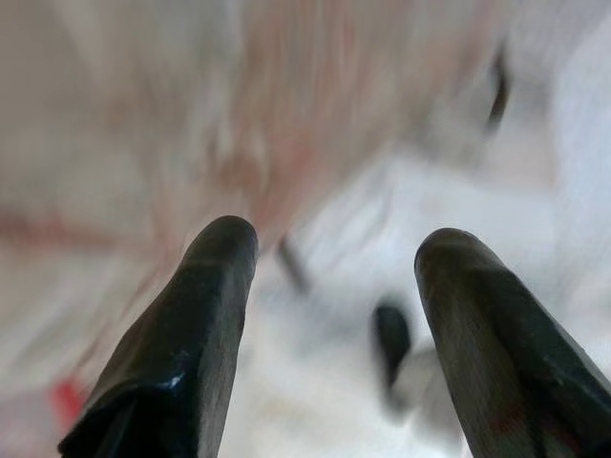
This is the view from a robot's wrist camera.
What's the z-distance of the spot at (587, 257) from the camera in centimetres? No need to be exact. Number only. 70
Compare the depth of the spot at (155, 101) and the spot at (308, 324); which is closer to the camera? spot at (155, 101)
For this image, determine the depth of the spot at (270, 107). I need it in centimetres. No need to be exact. Number only. 24
How far is the spot at (267, 133) from where the picture was taken in centimetres? No need to be exact. Number only. 26
Say which is nearer to the lens: the spot at (224, 388) or the spot at (100, 238). spot at (224, 388)
